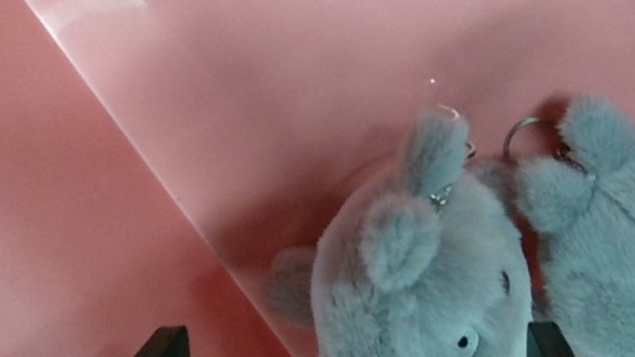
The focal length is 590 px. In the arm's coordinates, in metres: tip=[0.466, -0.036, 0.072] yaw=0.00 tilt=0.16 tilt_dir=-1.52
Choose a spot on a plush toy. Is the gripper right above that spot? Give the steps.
Plush toy: at (412, 287)
Where the gripper would land: (358, 336)
Error right in the image ≈ 0.015 m
Error up in the image ≈ 0.017 m
Image right, in the arm's axes = (cos(yaw), sin(yaw)) = (cos(0.00), sin(0.00)) = (1.000, 0.000)
Image up, in the arm's axes = (-sin(yaw), cos(yaw)) = (0.000, 1.000)
Move = error right · image right + error up · image up = 0.015 · (1.000, 0.000) + 0.017 · (0.000, 1.000) = (0.015, 0.017) m
Target = tip + move = (0.466, -0.036) + (0.015, 0.017) = (0.481, -0.019) m
Length of the move = √(0.015² + 0.017²) = 0.023 m
Lined up (within 0.02 m)? 0.023 ≥ 0.02, so no
